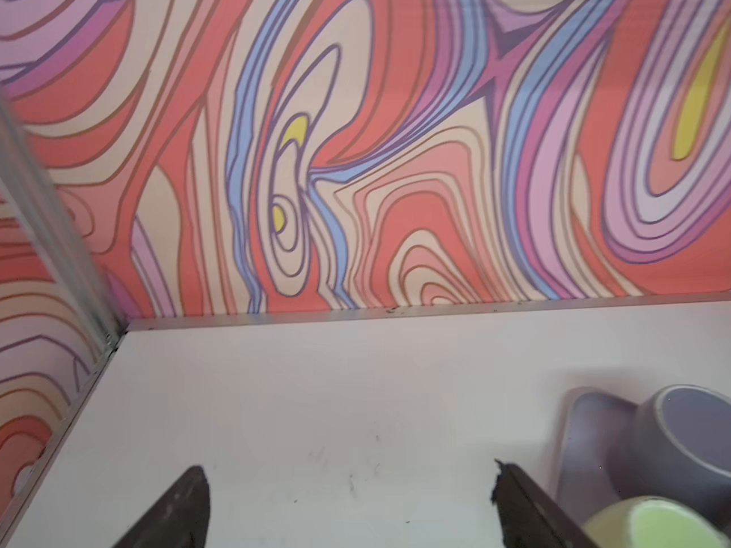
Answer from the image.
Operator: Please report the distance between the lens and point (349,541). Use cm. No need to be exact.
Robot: 32 cm.
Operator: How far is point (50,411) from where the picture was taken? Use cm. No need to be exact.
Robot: 45 cm.
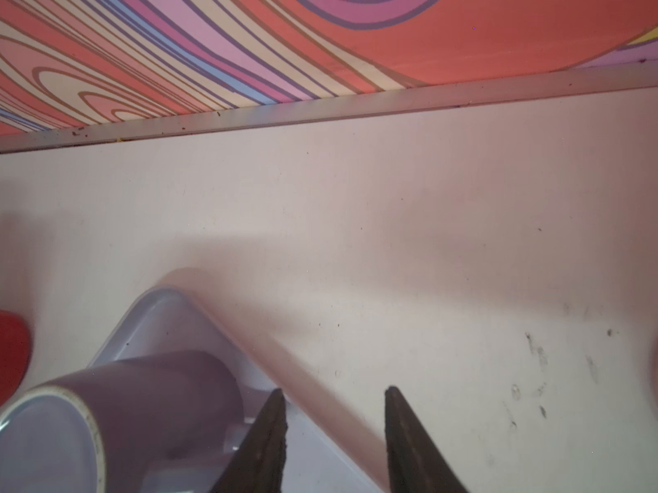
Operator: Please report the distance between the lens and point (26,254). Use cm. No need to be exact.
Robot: 27 cm.
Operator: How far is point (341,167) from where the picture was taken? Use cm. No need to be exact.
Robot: 21 cm.
